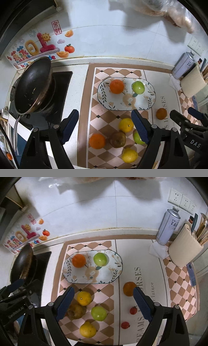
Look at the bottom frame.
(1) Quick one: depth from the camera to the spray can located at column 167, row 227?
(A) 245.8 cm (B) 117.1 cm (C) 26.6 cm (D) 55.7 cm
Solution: (C) 26.6 cm
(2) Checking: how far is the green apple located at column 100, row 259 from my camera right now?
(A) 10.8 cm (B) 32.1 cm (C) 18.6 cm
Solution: (B) 32.1 cm
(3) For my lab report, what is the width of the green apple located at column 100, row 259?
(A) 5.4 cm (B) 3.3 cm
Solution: (A) 5.4 cm
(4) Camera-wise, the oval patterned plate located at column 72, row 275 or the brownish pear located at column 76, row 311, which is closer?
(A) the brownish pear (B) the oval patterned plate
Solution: (A) the brownish pear
